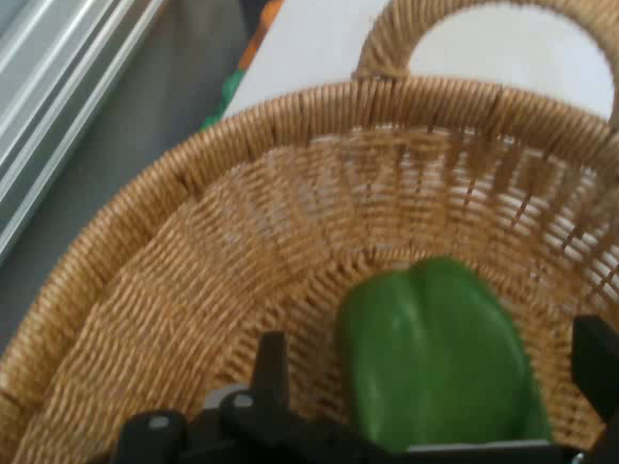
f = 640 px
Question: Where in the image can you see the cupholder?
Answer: not in frame

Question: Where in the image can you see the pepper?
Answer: x=435, y=353

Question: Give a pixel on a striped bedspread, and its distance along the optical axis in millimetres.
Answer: striped bedspread not visible

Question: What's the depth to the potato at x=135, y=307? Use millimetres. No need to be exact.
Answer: no potato in view

